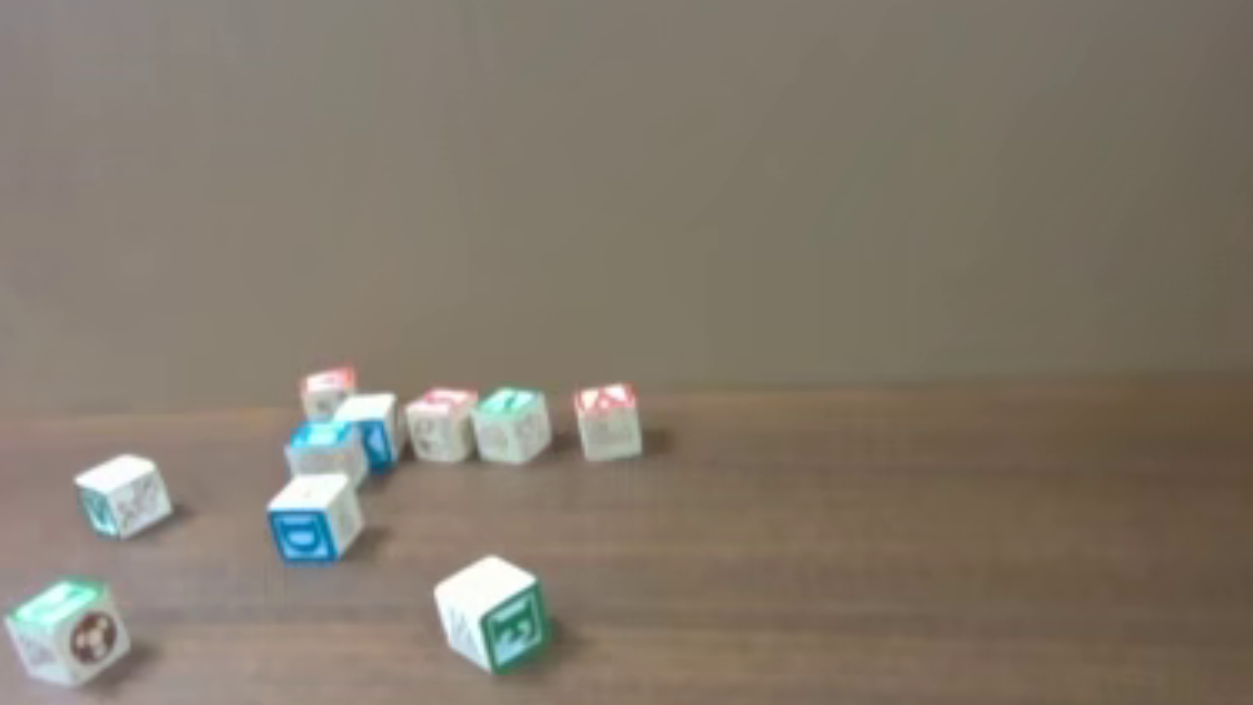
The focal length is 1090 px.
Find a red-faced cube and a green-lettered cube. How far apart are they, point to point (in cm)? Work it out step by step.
Red-faced cube: pixel (609, 432), depth ≈ 56.9 cm
Green-lettered cube: pixel (492, 606), depth ≈ 41.1 cm
Offset in the image plane ≈ 7.0 cm
Depth offset = 56.9 - 41.1 = 15.8 cm
Straight-line distance = √(offset in the image plane² + depth offset²) = √(7.0² + 15.8²) = 17.3 cm
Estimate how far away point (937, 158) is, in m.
0.57
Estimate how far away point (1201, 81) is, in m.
0.53
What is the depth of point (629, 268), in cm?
61.9
